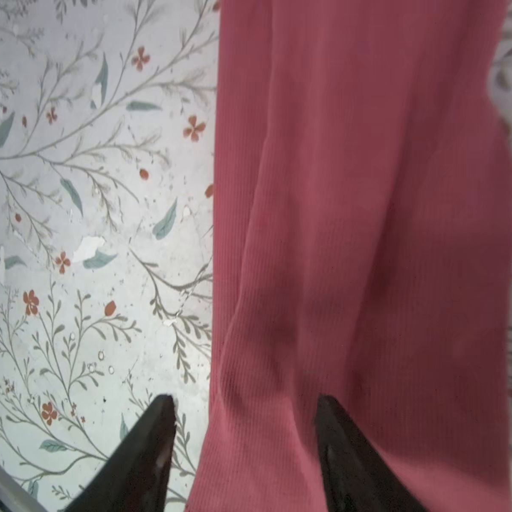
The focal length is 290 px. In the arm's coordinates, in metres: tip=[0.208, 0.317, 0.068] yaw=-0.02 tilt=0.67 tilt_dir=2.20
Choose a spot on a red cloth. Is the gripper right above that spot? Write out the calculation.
Red cloth: pixel (400, 158)
Where the gripper would land: (282, 370)
Error right in the image: about 0.051 m
Error up in the image: about 0.086 m
Image right, in the arm's axes = (cos(yaw), sin(yaw)) = (cos(-0.02), sin(-0.02)) = (1.000, -0.020)
Image up, in the arm's axes = (-sin(yaw), cos(yaw)) = (0.020, 1.000)
Move = error right * image right + error up * image up = 0.051 * (1.000, -0.020) + 0.086 * (0.020, 1.000) = (0.053, 0.085) m
Target = tip + move = (0.208, 0.317) + (0.053, 0.085) = (0.261, 0.402) m
Distance to move = sqrt(0.053^2 + 0.085^2) = 0.100 m
Lined up (within 0.02 m)? 0.100 >= 0.02, so no
